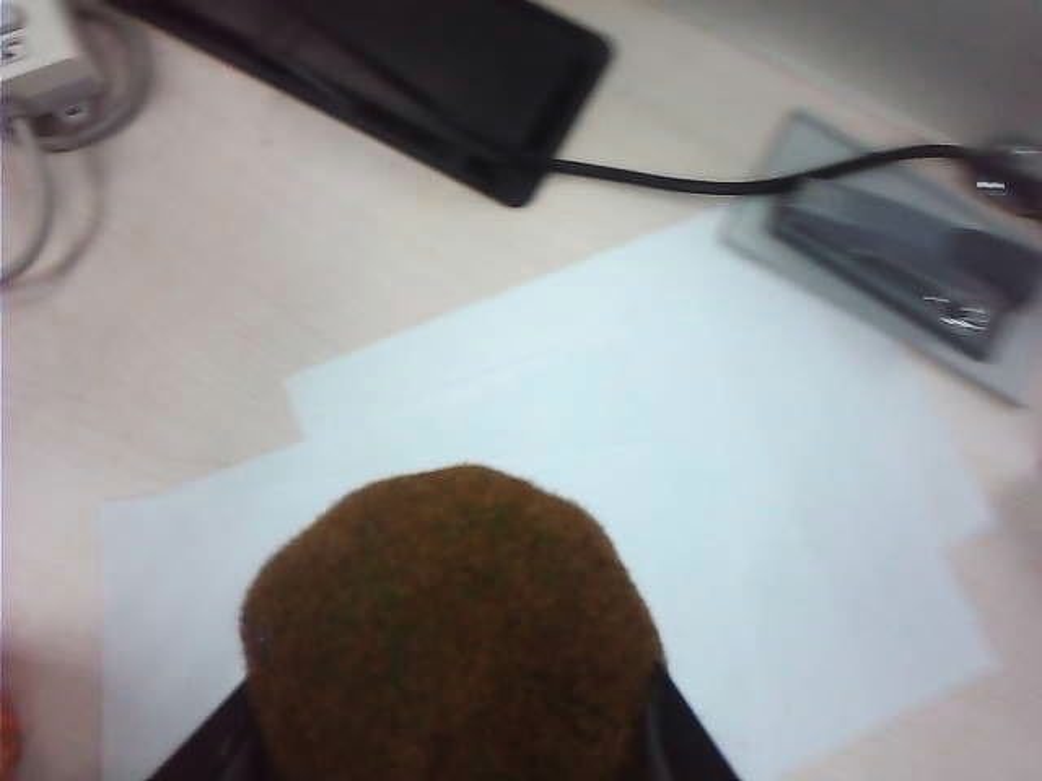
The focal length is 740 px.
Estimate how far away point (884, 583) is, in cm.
36.6
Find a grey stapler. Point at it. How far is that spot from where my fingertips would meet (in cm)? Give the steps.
Where the fingertips would meet: at (461, 676), depth: about 9.6 cm
Grey stapler: at (953, 277), depth: about 35.3 cm
Ahead = object depth - fingertip depth = 35.3 - 9.6 = 25.7 cm
Right of the fingertips: about 21.0 cm
Down from the fingertips: about -9.0 cm
Total distance = sqrt(ahead^2 + right^2 + down^2) = sqrt(25.7^2 + 21.0^2 + (-9.0)^2) = 34.4 cm
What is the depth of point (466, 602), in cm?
8.6
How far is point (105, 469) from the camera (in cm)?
34.9
